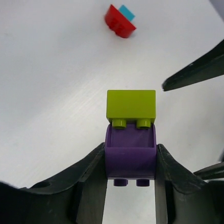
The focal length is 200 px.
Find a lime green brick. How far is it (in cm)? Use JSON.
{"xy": [131, 106], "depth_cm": 12.5}
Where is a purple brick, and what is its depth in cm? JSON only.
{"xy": [129, 160], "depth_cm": 12.0}
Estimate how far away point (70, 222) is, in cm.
6.5
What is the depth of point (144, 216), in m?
0.377
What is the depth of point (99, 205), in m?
0.112
